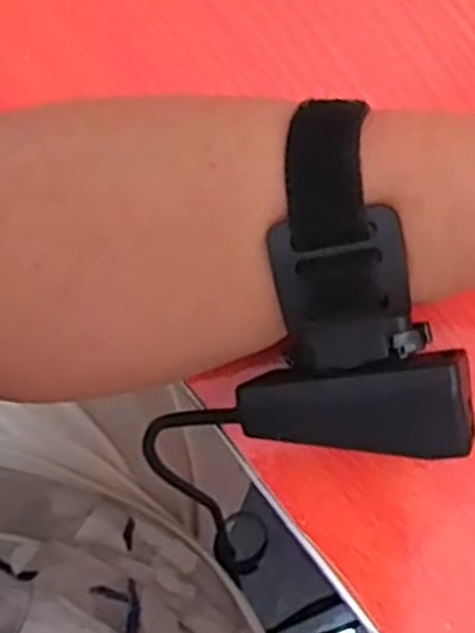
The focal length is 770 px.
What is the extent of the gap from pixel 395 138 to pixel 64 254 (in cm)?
9.3

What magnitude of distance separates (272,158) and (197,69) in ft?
0.355

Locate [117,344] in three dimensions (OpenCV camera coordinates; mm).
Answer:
(-32, 6, 224)

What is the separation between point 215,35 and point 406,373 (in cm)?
15.6

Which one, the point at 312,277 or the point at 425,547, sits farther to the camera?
the point at 425,547

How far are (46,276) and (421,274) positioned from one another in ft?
0.327

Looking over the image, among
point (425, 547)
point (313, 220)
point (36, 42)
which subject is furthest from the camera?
point (36, 42)

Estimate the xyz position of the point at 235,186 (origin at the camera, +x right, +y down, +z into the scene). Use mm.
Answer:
(-1, -35, 207)

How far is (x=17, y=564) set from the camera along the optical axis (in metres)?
0.394

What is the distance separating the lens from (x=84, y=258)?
0.214 meters

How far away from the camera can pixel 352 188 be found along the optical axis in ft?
0.658

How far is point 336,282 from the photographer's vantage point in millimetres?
203

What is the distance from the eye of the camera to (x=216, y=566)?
1.493 feet

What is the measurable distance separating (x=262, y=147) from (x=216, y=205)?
0.065 ft

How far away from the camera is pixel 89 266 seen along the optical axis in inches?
8.43

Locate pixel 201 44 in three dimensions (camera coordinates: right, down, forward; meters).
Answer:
(-0.015, -0.107, 0.296)

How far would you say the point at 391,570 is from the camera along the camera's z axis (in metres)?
0.268

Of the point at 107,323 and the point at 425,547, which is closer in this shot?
the point at 107,323

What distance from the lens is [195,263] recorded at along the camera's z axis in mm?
214

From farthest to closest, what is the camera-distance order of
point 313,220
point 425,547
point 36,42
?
point 36,42, point 425,547, point 313,220

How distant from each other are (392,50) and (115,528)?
282mm

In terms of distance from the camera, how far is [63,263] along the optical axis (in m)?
0.214
